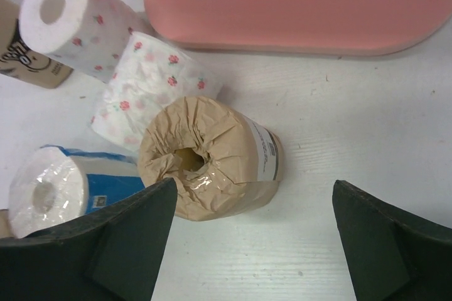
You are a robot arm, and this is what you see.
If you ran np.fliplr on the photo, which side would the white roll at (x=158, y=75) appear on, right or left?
right
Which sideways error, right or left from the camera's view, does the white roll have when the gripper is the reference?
left
